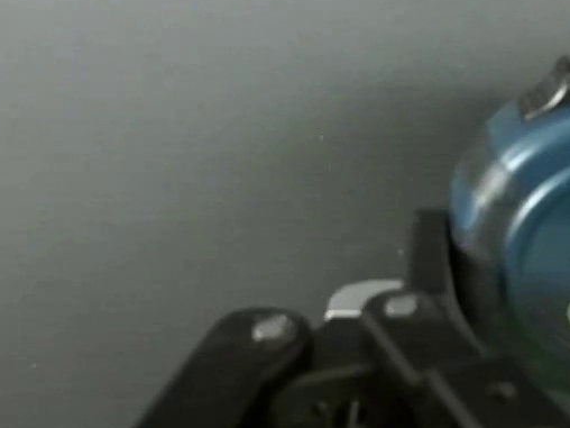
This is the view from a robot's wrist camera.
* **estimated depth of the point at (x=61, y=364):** 10.0 inches.
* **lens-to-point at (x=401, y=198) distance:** 8.3 inches.
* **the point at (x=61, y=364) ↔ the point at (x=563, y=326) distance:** 6.2 inches.
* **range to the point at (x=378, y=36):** 7.8 inches.
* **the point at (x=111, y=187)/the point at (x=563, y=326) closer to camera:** The point at (x=563, y=326).
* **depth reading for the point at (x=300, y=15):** 8.0 inches.
